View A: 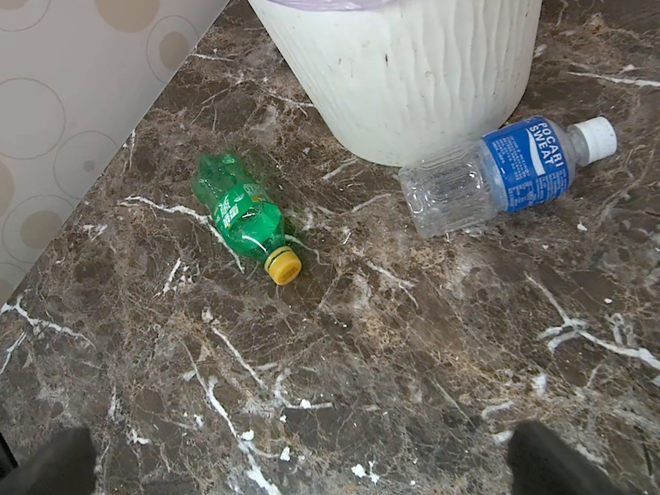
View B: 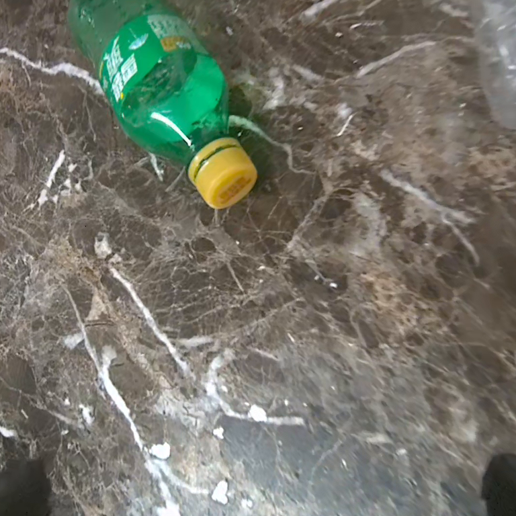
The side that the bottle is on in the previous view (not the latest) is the right.
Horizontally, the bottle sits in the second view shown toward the left.
